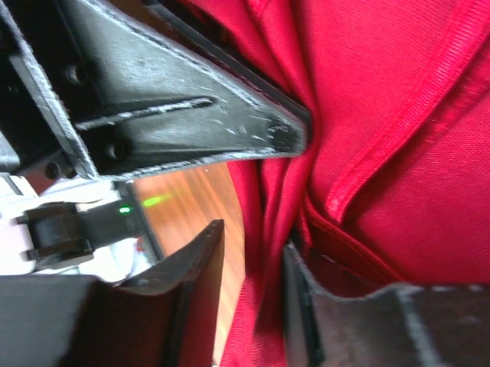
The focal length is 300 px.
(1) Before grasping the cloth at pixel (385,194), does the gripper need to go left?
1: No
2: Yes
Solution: 1: No
